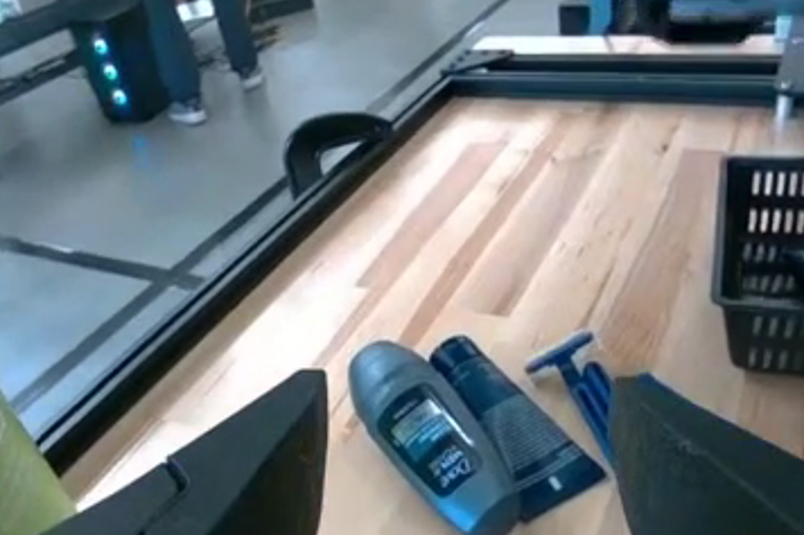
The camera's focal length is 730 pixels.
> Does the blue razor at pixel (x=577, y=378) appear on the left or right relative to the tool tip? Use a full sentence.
From the hand's current position, the blue razor at pixel (x=577, y=378) is to the right.
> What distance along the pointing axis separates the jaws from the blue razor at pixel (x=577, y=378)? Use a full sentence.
Along the tool axis, the blue razor at pixel (x=577, y=378) sits beyond the tool tip by 24.5 cm.
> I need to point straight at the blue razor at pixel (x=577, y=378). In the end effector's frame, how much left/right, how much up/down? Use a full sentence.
To center the blue razor at pixel (x=577, y=378) on the tool axis, the gripper moves 7.7 cm to the right and 11.6 cm down.
